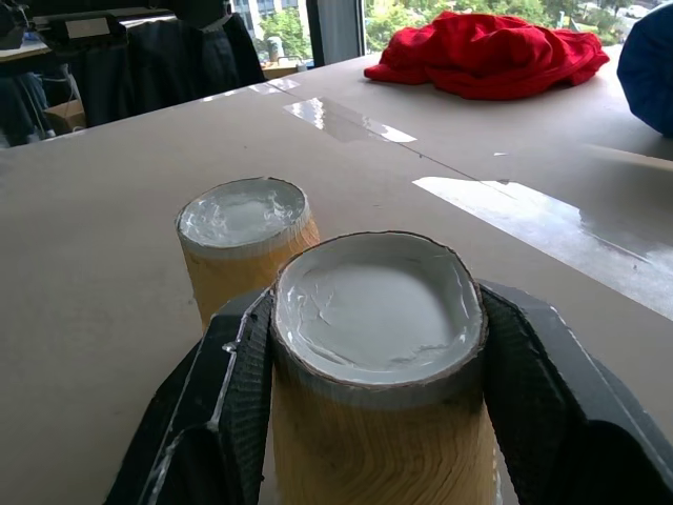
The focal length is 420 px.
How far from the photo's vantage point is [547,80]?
1.456 feet

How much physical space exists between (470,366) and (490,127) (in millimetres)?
375

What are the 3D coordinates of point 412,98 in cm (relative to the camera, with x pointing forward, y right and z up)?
(50.8, 10.0, 19.1)

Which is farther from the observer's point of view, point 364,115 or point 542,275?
point 364,115

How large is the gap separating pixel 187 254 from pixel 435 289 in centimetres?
9.7

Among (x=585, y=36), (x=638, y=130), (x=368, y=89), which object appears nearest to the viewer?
(x=638, y=130)

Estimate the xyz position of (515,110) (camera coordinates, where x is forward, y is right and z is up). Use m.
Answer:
(0.430, 0.192, 0.149)

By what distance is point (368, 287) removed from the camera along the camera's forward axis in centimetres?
10.1

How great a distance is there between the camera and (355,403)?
0.253ft

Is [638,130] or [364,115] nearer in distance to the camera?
[638,130]

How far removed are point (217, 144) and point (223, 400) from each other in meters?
0.441

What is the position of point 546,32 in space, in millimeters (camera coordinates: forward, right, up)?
(444, 233, 240)

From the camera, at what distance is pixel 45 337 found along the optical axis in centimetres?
23.4

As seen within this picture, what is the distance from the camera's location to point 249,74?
3.295 ft

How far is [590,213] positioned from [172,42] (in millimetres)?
1048

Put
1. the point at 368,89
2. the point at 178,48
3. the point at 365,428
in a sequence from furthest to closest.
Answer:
the point at 178,48
the point at 368,89
the point at 365,428

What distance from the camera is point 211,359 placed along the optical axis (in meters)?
0.070

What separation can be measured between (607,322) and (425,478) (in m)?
0.152

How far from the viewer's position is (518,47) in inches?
16.73

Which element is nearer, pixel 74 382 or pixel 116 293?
pixel 74 382

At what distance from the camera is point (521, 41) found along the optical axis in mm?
423

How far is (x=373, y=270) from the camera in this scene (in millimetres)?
106

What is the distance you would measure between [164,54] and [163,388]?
113.6 centimetres
